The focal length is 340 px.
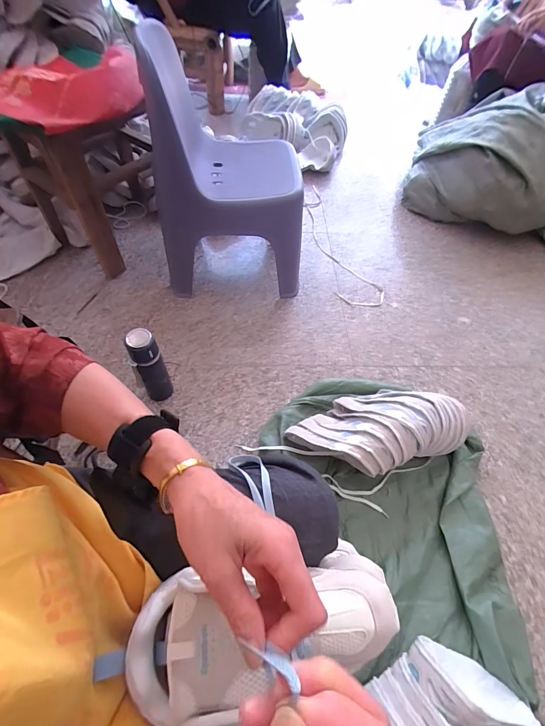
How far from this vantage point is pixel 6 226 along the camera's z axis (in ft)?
3.582

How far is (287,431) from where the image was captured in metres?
0.795

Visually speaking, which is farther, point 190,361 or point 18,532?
point 190,361

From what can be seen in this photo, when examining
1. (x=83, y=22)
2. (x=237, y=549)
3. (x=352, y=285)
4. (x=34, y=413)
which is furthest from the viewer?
(x=352, y=285)

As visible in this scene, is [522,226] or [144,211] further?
[522,226]

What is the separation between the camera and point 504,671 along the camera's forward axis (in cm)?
63.2

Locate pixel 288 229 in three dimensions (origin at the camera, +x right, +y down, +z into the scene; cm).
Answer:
(4.3, -36.1, 93.1)

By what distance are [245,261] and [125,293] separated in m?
0.401

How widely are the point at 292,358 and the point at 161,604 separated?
2.436ft

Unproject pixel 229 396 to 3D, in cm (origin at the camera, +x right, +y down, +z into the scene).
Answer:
(-11.5, 8.9, 92.1)

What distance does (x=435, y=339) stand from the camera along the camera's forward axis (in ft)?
3.552

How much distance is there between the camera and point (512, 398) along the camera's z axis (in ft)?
3.233

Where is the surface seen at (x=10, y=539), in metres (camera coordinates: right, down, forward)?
(-0.182, 0.123, 0.239)

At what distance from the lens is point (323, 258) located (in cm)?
122.8

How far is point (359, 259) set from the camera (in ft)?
4.089

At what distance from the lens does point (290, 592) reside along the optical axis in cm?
22.2

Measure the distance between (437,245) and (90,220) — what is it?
1.203 meters

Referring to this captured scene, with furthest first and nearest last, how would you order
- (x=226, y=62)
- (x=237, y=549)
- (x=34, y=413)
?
(x=226, y=62) > (x=34, y=413) > (x=237, y=549)

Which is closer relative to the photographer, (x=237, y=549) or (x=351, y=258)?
(x=237, y=549)

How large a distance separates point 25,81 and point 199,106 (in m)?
0.960

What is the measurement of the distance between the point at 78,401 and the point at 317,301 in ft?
3.006

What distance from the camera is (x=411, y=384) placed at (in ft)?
3.230

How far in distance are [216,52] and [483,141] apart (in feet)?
3.331
